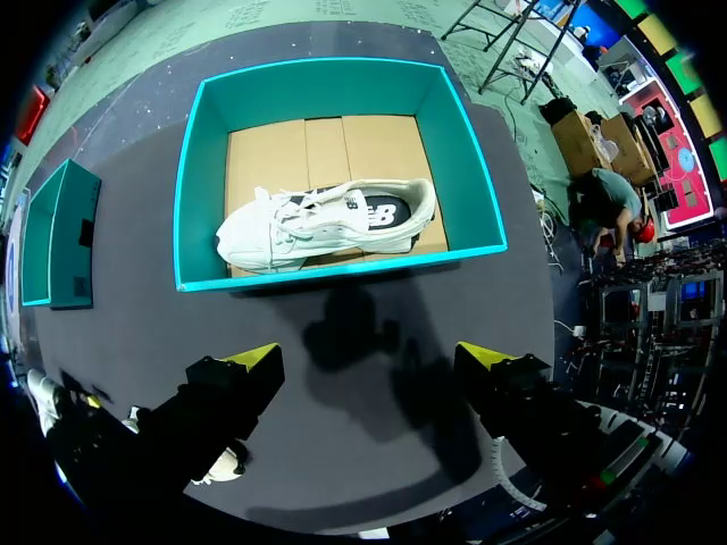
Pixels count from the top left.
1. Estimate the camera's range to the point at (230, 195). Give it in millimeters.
~329 mm.
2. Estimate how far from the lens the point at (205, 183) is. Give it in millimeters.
~258 mm.
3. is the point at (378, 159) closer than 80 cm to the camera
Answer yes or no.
Yes.
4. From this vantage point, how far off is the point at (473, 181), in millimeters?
~286 mm.
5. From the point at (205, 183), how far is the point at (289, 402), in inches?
~13.6 in.
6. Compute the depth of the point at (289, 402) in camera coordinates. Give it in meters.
~0.315 m.
